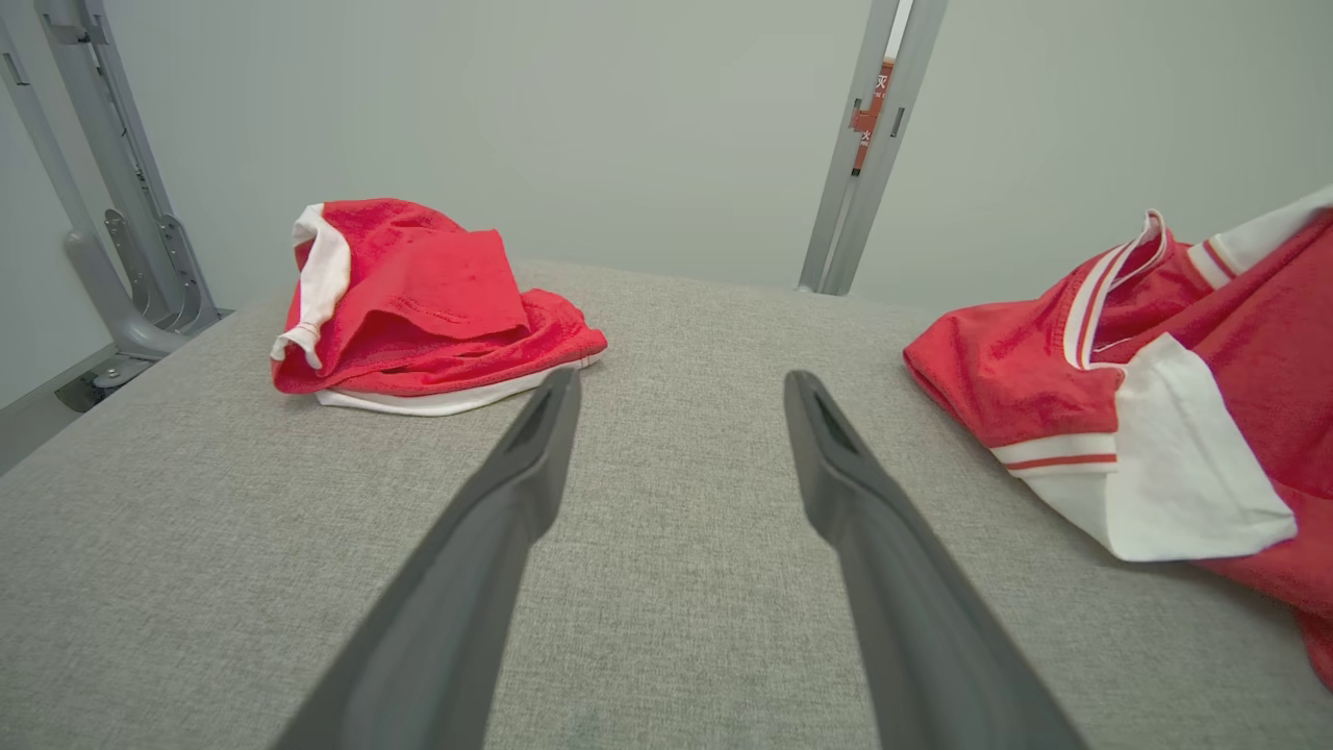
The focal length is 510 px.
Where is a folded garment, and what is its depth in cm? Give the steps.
Pixel: (416, 303)
Endpoints: (294, 294), (601, 331)
Apparent size = sqrt((601 - 294)^2 + (331 - 294)^2) = 309 px
Physical size: about 17.5 cm
Distance = focal length * physical size / apparent size = 510 * 17.5 / 309 = 28.9 cm
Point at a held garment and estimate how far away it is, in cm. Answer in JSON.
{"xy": [1145, 418], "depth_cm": 24.5}
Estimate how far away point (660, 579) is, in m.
0.204
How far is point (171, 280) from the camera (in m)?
0.793
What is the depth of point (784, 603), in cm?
20.1
